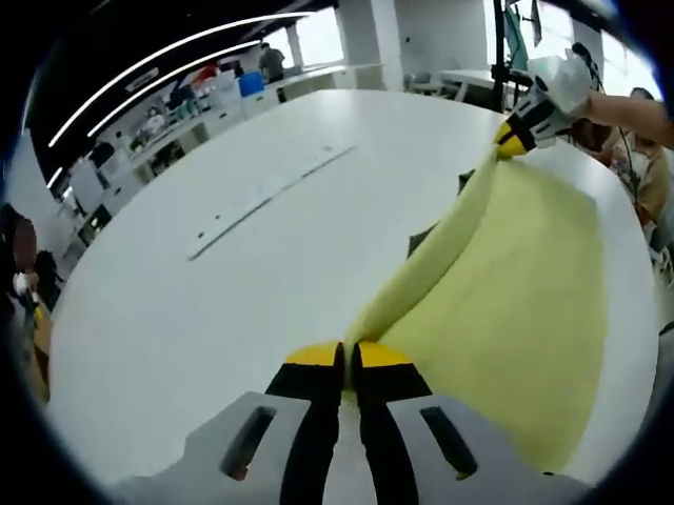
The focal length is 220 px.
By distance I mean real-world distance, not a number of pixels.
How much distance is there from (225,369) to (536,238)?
0.283 meters

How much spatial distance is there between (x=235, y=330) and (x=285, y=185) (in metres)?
0.191

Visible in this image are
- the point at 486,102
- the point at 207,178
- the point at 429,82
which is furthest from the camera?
the point at 429,82

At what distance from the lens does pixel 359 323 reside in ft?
0.390

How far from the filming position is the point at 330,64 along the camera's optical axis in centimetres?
354.3

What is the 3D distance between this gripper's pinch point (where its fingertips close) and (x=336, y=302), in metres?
0.035

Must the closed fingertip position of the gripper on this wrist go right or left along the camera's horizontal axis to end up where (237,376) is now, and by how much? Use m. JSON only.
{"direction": "left", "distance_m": 0.075}

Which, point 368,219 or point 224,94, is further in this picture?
point 224,94

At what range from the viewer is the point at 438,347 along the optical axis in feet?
0.366

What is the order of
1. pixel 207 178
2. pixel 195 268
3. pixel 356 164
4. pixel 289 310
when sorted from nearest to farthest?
pixel 289 310
pixel 195 268
pixel 356 164
pixel 207 178

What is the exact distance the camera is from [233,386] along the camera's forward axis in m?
0.120

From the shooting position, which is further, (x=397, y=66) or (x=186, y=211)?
(x=397, y=66)

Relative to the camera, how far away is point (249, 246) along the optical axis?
0.210 metres

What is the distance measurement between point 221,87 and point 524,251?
2.387 m

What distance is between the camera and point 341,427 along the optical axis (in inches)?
3.88

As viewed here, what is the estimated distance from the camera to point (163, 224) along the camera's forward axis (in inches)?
11.19

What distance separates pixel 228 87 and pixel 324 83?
49.96 inches

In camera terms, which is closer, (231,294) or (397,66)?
(231,294)

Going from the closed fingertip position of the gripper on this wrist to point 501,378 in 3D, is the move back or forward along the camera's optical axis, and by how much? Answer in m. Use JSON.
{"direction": "back", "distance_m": 0.033}

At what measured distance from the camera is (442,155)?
27.6 cm

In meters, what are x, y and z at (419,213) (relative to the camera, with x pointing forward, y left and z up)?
(0.204, -0.070, 0.033)

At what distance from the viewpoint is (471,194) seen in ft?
0.601

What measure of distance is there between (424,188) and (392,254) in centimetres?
9.9

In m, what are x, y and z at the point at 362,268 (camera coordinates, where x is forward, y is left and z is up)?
(0.172, -0.012, -0.016)

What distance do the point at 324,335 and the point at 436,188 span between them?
187mm

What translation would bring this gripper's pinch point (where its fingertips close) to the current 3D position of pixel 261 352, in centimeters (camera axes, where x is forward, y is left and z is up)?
(1.2, 5.7, -2.4)

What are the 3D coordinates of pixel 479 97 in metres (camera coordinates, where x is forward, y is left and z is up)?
(1.380, -1.176, 1.331)
